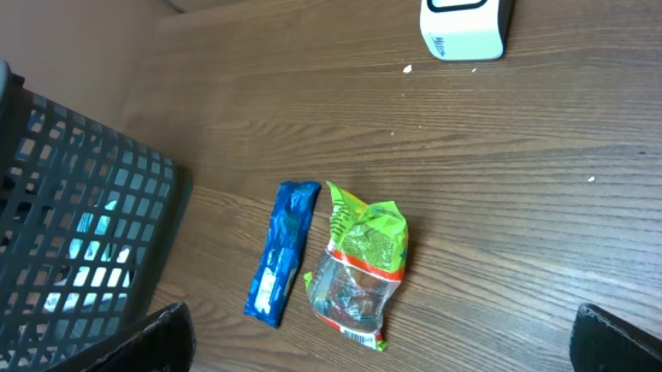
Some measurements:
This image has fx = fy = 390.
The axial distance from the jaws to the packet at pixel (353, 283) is 0.249 m.
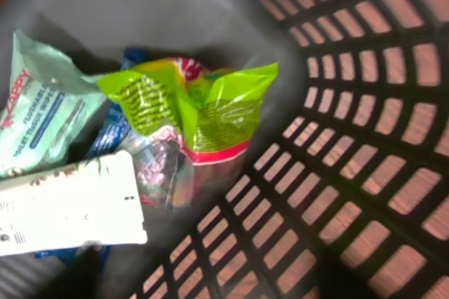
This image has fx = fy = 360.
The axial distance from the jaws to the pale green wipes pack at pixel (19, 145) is 0.170 m.
